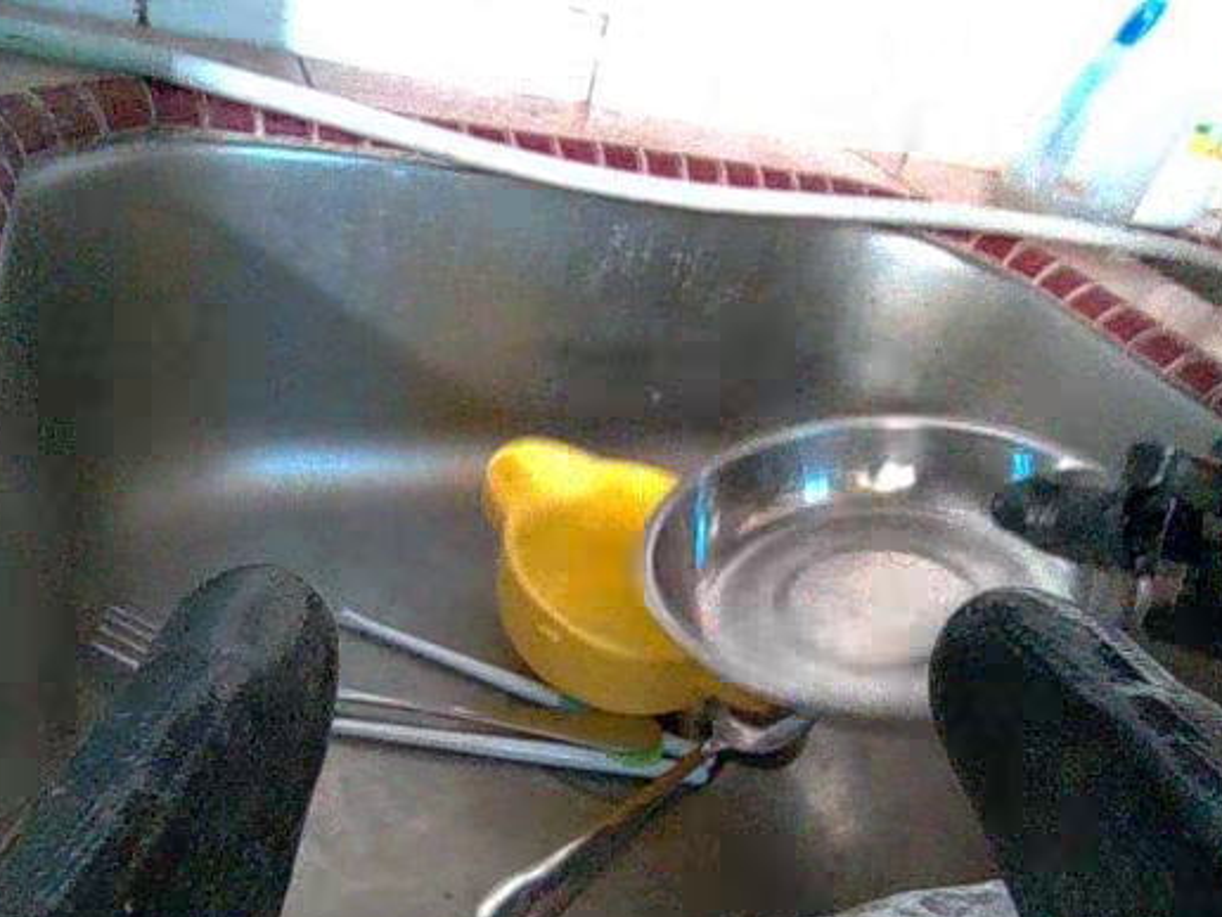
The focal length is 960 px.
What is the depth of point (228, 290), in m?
0.340
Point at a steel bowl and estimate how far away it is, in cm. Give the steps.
Location: (808, 567)
Endpoints: (645, 577), (1062, 559)
Size in the image = √((1062 − 645)² + (577 − 559)²) = 417 px
Real size ≈ 13.0 cm
Depth = focal length × real size ÷ size in the image = 960 × 13.0 ÷ 417 = 29.9 cm
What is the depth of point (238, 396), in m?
0.365
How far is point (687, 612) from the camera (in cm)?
30.8
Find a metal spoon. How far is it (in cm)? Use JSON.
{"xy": [538, 894], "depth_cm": 29.5}
